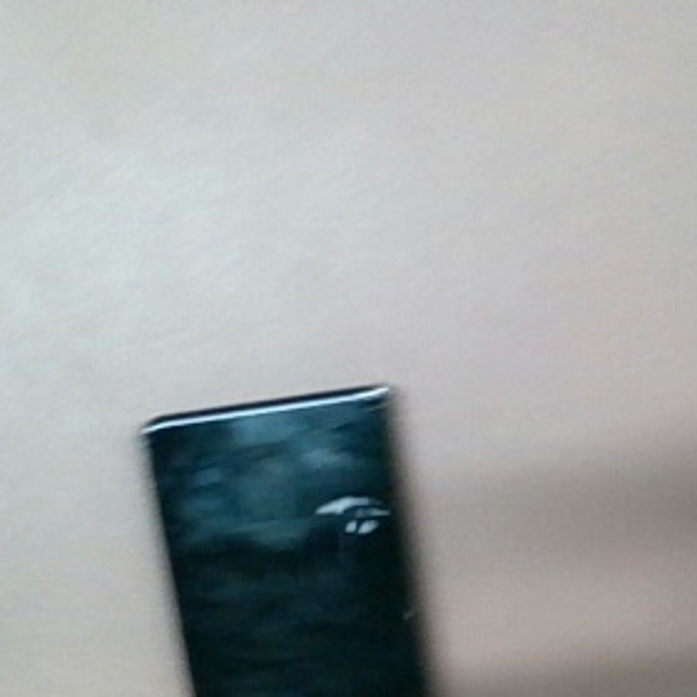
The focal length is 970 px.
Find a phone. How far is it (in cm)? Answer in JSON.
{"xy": [280, 501], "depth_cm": 28.4}
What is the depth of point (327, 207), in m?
0.275
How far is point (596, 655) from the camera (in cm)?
29.6
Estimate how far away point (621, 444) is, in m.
0.287
